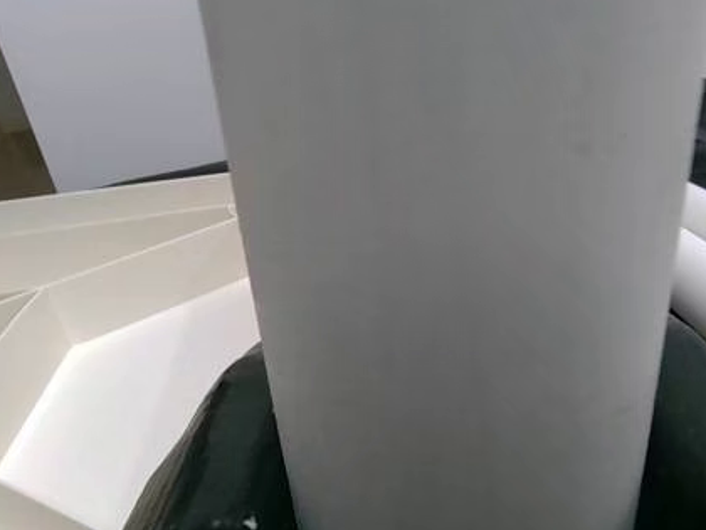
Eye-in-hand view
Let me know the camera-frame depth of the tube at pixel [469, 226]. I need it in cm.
5.0cm
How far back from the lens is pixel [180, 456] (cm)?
6.4cm
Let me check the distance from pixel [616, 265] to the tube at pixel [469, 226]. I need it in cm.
1.2cm
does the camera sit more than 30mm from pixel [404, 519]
yes
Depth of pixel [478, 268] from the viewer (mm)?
51mm
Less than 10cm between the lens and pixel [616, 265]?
yes
